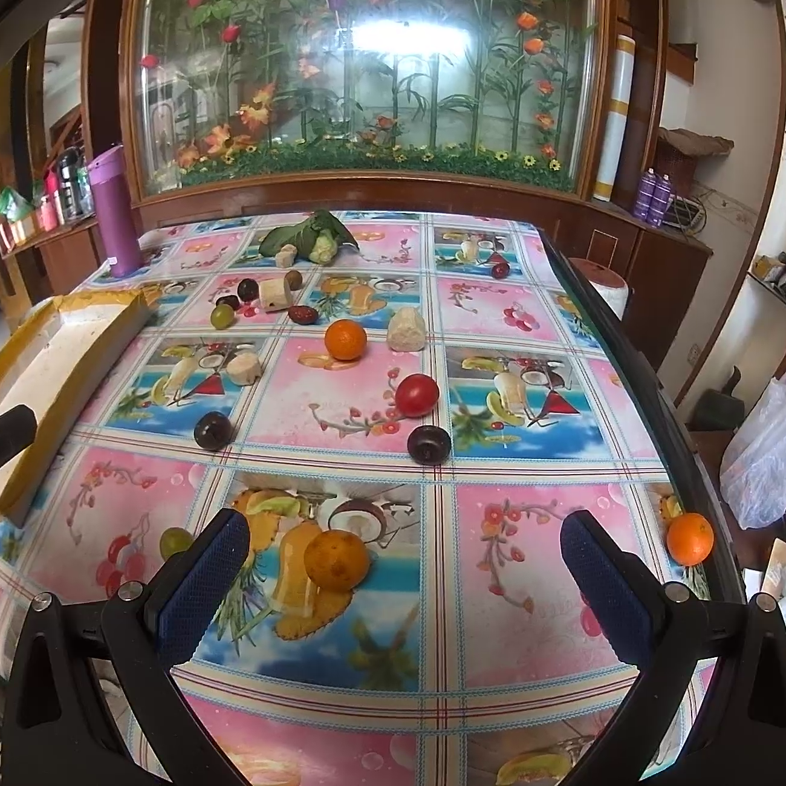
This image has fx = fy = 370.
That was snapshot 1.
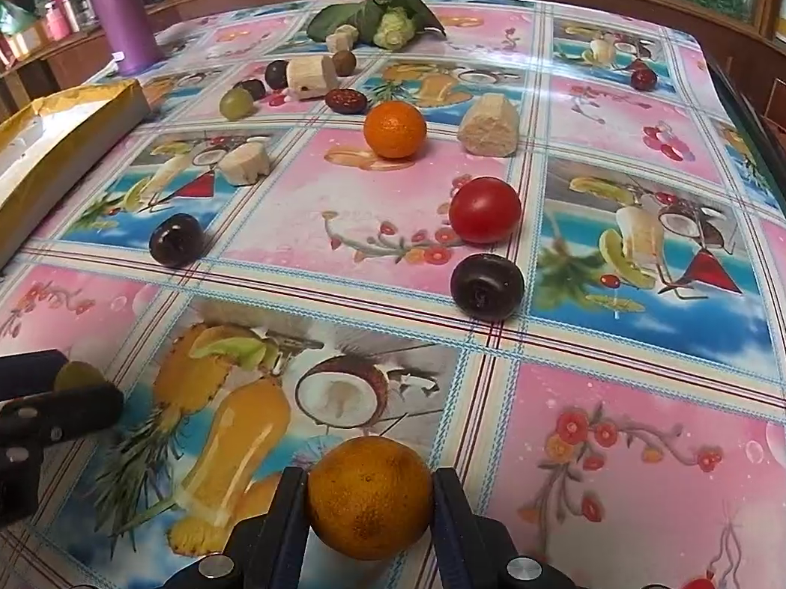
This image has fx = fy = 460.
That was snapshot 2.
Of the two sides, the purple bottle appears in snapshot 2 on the left.
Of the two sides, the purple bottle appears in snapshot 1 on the right.
